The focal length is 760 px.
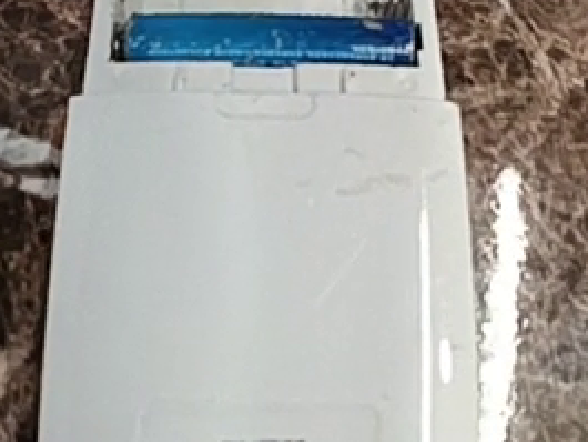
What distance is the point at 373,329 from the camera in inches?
3.66

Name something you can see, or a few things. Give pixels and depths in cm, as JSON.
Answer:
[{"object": "seated battery", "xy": [265, 36], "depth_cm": 10.9}]

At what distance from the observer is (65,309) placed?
92mm

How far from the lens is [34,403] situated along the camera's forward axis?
0.337ft

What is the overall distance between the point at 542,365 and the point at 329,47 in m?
0.057

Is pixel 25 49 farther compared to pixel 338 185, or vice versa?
pixel 25 49

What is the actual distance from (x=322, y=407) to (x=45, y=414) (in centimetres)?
3.4

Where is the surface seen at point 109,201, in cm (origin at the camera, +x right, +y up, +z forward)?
(-2.4, 0.3, 9.7)

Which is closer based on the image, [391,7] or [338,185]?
[338,185]

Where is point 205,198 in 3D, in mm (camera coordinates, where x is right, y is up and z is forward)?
(-11, 3, 98)

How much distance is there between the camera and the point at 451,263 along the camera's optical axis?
0.319 feet

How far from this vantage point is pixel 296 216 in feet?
0.320

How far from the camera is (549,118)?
0.124 metres

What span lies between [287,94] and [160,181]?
0.070ft

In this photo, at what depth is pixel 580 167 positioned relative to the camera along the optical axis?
0.398 feet

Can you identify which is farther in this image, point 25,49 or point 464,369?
point 25,49

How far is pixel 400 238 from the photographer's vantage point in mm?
98

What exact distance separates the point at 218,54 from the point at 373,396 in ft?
0.173
